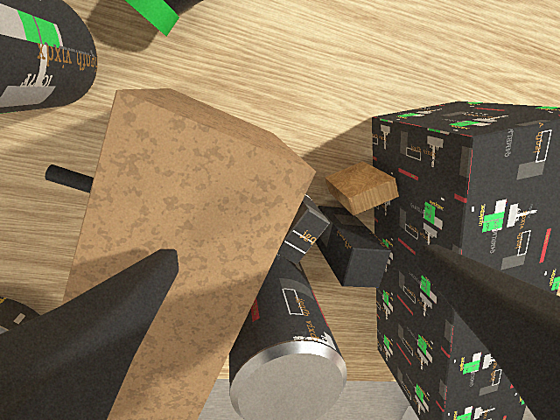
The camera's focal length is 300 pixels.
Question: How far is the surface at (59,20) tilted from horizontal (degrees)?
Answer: about 90°

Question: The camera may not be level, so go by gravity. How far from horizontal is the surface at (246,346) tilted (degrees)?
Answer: about 90°

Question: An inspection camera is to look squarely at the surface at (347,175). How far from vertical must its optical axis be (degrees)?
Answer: about 90°

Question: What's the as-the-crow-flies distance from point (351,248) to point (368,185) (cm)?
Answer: about 5 cm

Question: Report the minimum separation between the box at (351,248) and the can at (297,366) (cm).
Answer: about 2 cm

